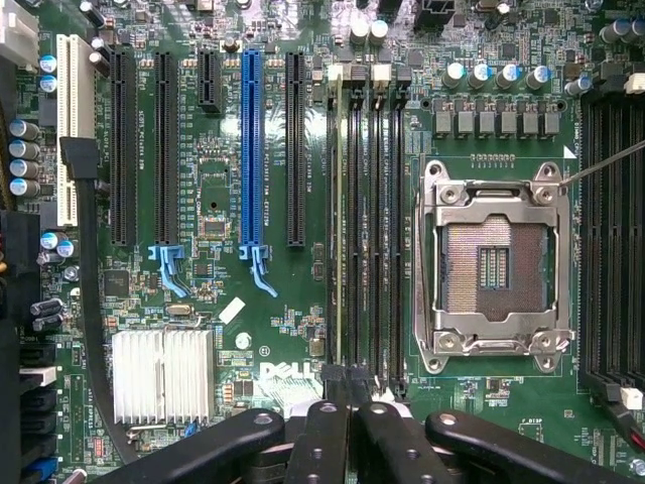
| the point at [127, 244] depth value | 18.2 cm |
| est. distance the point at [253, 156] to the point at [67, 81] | 8.8 cm |
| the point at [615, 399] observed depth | 17.6 cm |
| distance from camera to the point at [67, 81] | 17.4 cm |
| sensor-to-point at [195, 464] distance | 8.1 cm |
